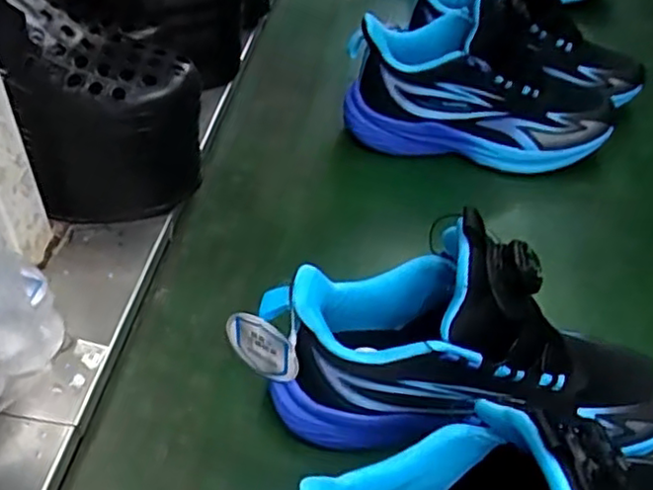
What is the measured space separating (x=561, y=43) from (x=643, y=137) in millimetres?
121

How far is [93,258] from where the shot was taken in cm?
48.2

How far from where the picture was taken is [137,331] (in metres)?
0.469

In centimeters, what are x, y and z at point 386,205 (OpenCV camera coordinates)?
(4.9, -3.2, 56.1)

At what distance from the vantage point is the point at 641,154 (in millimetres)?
624

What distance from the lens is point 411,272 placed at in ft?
1.275

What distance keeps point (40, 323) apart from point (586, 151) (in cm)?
45.6

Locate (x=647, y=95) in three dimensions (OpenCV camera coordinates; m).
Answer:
(0.327, -0.153, 0.701)

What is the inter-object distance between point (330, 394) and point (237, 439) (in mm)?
72

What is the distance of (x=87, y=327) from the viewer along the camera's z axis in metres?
0.443

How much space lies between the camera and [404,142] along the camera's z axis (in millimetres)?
610

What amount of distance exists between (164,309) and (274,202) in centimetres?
14.0

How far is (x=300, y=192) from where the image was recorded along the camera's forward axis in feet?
1.894

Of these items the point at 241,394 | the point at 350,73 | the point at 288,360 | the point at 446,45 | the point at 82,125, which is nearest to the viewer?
the point at 288,360

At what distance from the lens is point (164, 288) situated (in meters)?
0.493

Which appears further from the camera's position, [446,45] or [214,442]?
[446,45]

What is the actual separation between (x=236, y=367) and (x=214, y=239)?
121 millimetres

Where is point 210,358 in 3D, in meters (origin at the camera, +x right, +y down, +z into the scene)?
(-0.077, 0.075, 0.450)

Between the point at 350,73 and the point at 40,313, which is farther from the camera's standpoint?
the point at 350,73

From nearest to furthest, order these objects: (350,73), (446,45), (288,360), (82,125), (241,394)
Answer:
1. (288,360)
2. (241,394)
3. (82,125)
4. (446,45)
5. (350,73)

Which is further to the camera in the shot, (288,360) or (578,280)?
(578,280)

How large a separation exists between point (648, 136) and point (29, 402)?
1.889 feet

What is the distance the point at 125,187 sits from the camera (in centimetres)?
50.5
